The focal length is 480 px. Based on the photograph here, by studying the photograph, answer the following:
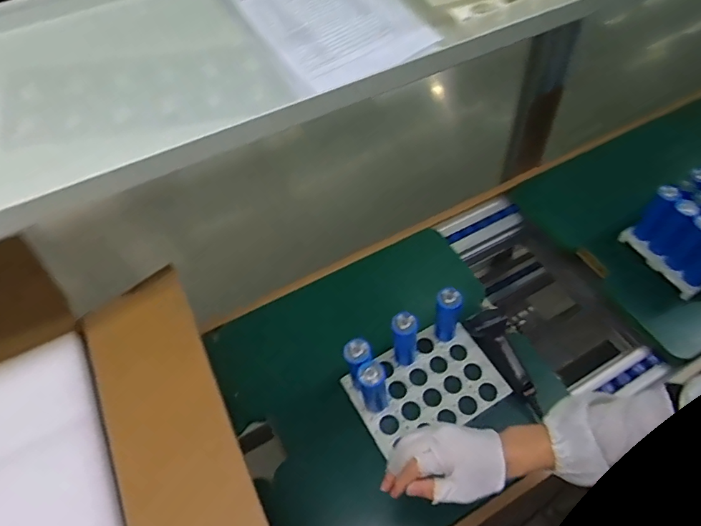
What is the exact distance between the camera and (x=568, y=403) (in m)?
0.522

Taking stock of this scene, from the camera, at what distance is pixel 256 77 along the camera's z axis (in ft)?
1.618

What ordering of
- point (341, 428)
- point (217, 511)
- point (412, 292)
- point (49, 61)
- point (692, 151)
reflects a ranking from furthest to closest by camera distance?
point (692, 151) > point (412, 292) > point (341, 428) > point (217, 511) > point (49, 61)

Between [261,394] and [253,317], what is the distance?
0.133 metres

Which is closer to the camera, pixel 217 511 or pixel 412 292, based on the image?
pixel 217 511

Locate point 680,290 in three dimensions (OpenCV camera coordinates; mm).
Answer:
(625, 53, 855)

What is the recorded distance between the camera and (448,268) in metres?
0.924

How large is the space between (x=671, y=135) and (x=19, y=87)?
139.1 cm

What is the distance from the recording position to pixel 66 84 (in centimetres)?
48.7

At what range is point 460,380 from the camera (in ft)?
2.670

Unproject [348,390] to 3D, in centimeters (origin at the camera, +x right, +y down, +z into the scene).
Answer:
(-0.2, 21.8, 82.7)

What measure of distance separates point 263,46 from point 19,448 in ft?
1.967

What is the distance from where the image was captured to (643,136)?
1259 mm

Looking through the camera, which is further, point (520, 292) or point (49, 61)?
point (520, 292)

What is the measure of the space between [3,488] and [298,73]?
62.9 centimetres

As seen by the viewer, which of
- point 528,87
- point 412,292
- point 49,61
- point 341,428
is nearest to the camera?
point 49,61

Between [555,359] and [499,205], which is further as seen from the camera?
[555,359]

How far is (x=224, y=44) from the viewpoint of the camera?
493 mm

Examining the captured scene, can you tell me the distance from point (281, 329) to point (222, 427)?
27.3cm

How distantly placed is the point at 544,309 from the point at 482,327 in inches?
25.35

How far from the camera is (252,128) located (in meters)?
0.432

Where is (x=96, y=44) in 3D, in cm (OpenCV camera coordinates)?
(-24.4, -21.1, 48.8)

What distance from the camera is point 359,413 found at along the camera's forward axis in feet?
2.650
